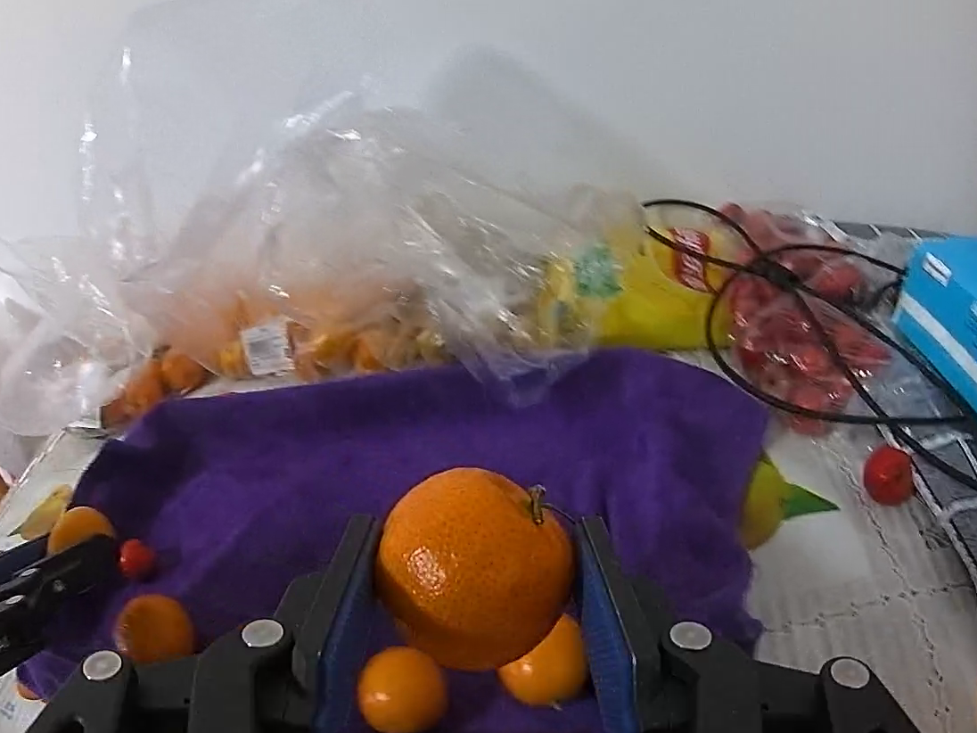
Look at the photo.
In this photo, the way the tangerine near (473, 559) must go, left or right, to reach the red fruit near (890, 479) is right.
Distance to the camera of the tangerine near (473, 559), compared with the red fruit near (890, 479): closer.
